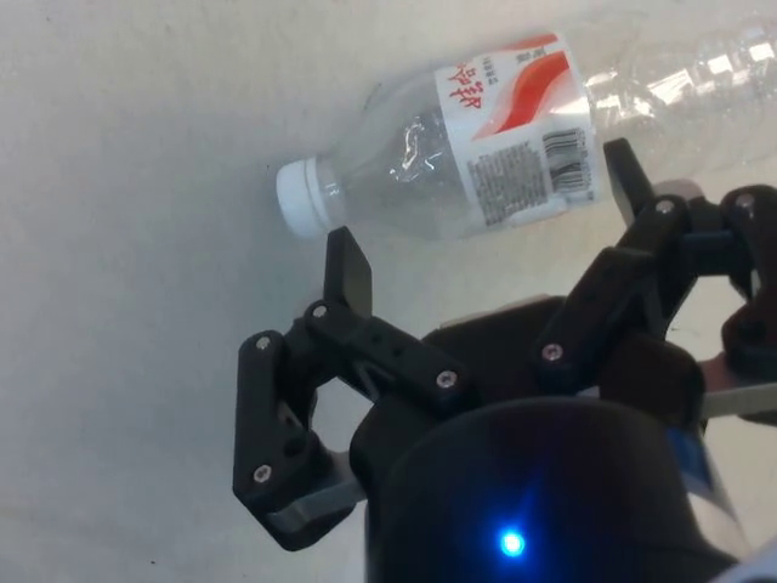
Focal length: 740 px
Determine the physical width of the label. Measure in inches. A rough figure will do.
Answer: 2 inches wide.
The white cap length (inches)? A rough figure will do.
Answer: Approximately 1 inch.
